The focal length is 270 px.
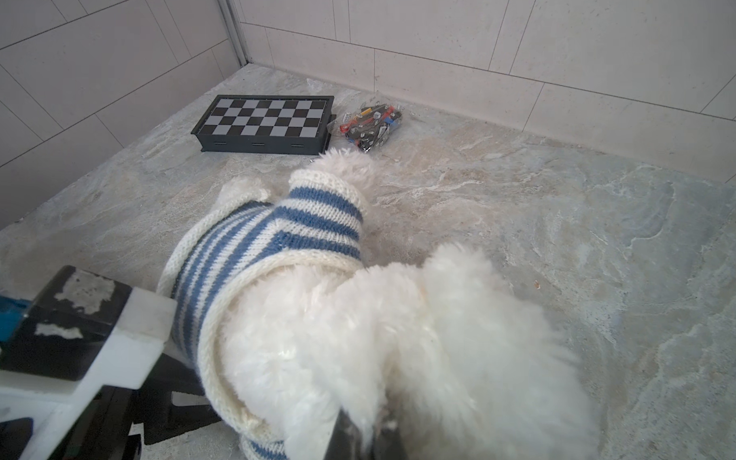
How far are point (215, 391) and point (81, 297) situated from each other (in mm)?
62

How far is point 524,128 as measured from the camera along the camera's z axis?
558 mm

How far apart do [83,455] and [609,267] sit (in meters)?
0.515

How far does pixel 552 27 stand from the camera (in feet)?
1.479

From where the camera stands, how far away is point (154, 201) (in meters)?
0.459

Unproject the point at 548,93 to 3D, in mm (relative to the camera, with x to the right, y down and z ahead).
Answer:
(315, -221, 506)

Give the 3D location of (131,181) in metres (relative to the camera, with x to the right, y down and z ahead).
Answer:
(-0.430, -0.083, 0.490)

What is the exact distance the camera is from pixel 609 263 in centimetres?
36.8

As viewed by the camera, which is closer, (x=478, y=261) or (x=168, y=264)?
(x=478, y=261)

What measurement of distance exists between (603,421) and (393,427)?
0.321m

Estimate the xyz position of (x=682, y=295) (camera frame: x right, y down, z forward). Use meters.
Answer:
(0.381, 0.074, 0.340)

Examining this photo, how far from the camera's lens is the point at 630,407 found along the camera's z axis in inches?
10.68

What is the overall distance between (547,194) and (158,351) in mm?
505

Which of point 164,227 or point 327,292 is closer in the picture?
point 327,292

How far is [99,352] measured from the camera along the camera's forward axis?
10.1 centimetres

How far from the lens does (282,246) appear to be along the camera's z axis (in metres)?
0.126

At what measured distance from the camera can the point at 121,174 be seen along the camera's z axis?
1.648ft

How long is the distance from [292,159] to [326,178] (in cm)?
38.7

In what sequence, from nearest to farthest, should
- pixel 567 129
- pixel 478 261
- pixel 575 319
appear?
pixel 478 261
pixel 575 319
pixel 567 129

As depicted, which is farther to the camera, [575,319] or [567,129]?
[567,129]

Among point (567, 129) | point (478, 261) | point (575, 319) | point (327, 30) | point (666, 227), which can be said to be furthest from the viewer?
point (327, 30)

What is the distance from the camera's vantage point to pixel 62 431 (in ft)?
0.344

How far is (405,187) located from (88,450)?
0.425 metres
